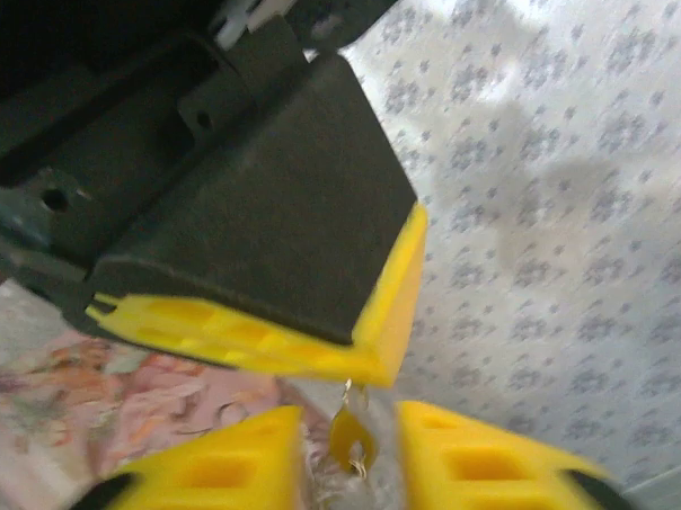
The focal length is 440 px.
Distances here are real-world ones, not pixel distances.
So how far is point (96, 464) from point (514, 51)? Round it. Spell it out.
Fifty-eight centimetres
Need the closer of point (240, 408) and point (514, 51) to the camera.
Point (240, 408)
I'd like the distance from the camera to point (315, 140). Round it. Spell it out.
Seven centimetres
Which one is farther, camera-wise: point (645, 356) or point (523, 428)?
Point (523, 428)
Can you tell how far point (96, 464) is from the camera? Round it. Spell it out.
Twenty-eight centimetres
